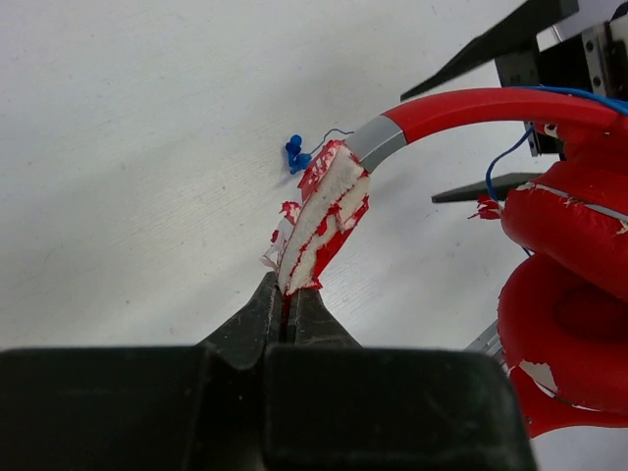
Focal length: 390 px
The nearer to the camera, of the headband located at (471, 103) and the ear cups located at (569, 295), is the headband.
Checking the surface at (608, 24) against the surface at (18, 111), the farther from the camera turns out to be the surface at (18, 111).
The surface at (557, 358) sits 153 millimetres from the camera.
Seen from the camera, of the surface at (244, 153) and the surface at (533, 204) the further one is the surface at (244, 153).
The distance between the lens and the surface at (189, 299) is 347 millimetres.
